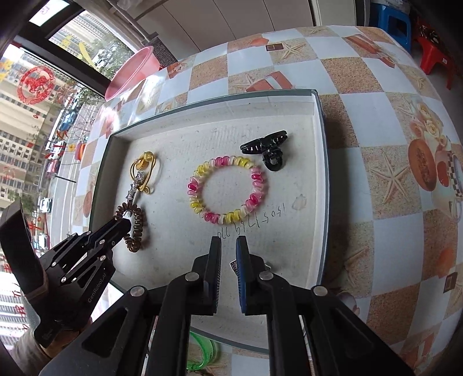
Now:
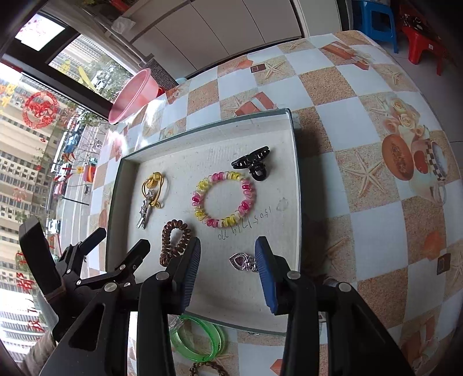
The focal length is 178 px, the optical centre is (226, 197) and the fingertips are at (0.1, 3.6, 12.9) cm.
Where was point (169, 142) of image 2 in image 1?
[166, 117]
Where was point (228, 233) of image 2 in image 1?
[230, 232]
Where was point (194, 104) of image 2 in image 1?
[198, 78]
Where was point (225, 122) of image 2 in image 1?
[236, 97]
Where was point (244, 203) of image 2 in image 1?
[254, 197]
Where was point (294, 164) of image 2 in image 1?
[317, 154]
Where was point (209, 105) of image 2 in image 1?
[216, 80]
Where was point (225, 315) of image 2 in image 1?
[221, 327]
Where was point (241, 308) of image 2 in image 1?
[237, 318]
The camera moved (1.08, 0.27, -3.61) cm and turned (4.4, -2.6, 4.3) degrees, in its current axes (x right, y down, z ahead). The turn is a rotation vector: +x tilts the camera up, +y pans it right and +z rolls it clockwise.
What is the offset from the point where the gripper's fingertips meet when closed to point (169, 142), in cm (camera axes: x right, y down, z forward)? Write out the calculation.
Same point in image 1: (166, 117)
Lens distortion: too large to triangulate
Estimated depth ≈ 23.5 cm
Right of the camera ≈ -8.1 cm
Down from the camera ≈ -7.8 cm
From the fingertips = (right, down, depth) - fingertips = (-8.1, -7.8, 23.5) - (0.1, 3.6, 12.9) = (-8.2, -11.4, 10.6) cm
If I closed now, would that point be between the fingertips? no
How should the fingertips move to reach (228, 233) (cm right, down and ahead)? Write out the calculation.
Same point in image 1: (230, 232)
Lens distortion: small
With the camera's turn undone = (230, 232) rotated by (-4.4, 2.6, -4.3) degrees = (241, 246)
Parallax in x = 241 - 228 = 13 px
Pixels from centre = 241 - 226 = 15 px
Depth = (focal length · move right - pixels from centre · move ahead) / parallax = (178 · 1.08 - 15 · (-3.61)) / 13 = (192.24 - (-54.15)) / 13 = 246.39 / 13 = 19.0 cm
Right of the camera = (x - centre x) · depth / focal length = (228 - 226) · 19.0 / 178 = 0.2 cm
Down from the camera = (y - centre y) · depth / focal length = (233 - 197) · 19.0 / 178 = 3.8 cm
From the fingertips = (right, down, depth) - fingertips = (0.2, 3.8, 19.0) - (0.1, 3.6, 12.9) = (0.1, 0.2, 6.1) cm
If I closed now, would that point be between the fingertips? no
